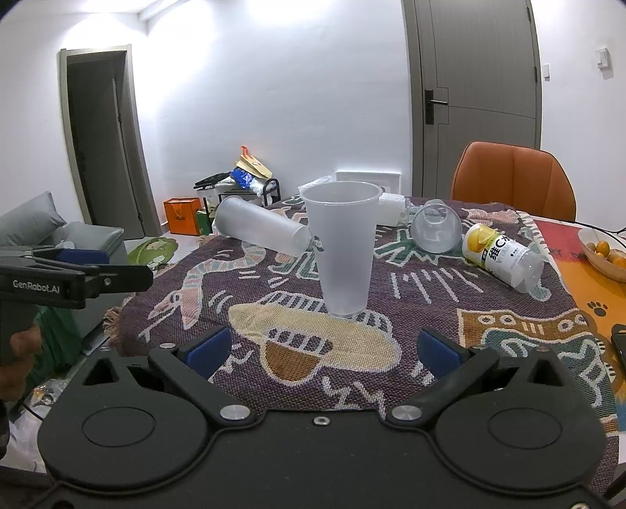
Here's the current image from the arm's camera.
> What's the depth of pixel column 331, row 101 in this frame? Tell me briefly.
Roughly 5.7 ft from the viewpoint.
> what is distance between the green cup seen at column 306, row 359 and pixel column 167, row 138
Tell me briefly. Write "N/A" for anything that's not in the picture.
N/A
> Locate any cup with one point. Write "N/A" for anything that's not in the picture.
column 344, row 250
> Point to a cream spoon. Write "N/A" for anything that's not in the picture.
N/A
